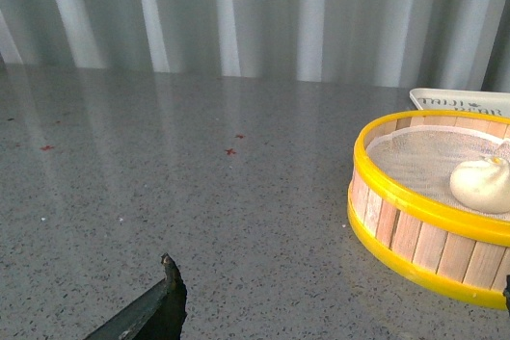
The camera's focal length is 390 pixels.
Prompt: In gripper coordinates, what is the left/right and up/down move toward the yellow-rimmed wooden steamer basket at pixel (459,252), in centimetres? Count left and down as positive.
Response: -9.0, 8.7

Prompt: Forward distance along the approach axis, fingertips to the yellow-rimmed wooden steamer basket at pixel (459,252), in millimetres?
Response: 125

